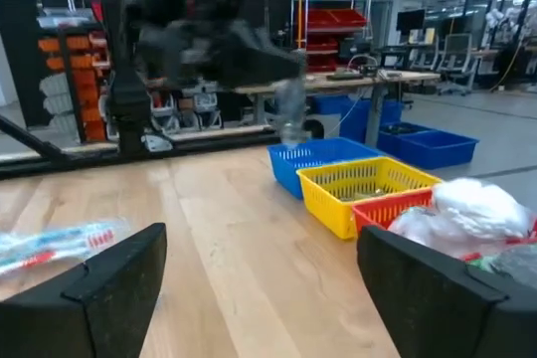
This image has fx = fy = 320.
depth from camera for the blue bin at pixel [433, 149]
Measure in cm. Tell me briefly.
The range from the camera to the blue bin at pixel [433, 149] is 258.4 cm.
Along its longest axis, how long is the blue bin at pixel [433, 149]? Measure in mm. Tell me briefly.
The maximum extent of the blue bin at pixel [433, 149] is roughly 585 mm.
